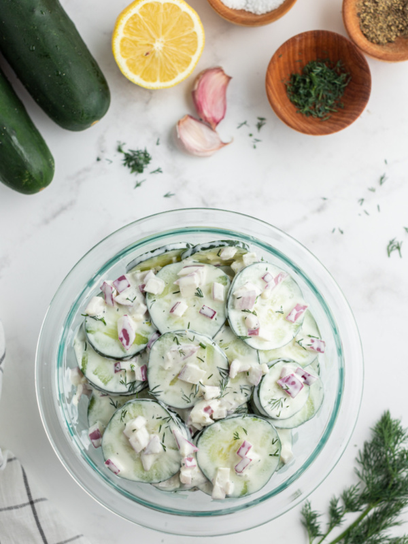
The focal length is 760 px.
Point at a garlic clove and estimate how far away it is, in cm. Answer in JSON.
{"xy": [211, 95], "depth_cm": 51.6}
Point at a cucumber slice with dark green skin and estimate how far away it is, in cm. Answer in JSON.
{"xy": [228, 445], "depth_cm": 43.2}
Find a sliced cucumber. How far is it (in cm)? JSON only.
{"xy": [266, 307], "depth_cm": 44.7}
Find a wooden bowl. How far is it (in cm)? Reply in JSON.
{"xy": [296, 64], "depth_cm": 52.2}
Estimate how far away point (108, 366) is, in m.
0.44
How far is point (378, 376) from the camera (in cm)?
52.6
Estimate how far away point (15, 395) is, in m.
0.51
